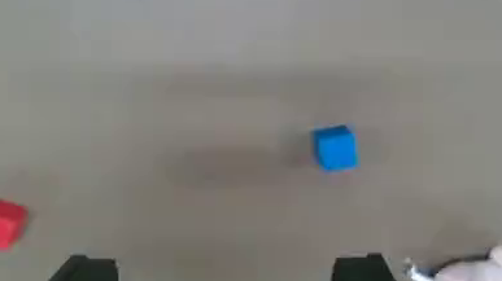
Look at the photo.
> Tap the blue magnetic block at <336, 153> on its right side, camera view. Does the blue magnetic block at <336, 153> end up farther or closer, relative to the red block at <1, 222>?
Closer
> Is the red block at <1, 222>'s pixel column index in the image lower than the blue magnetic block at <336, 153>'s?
Yes
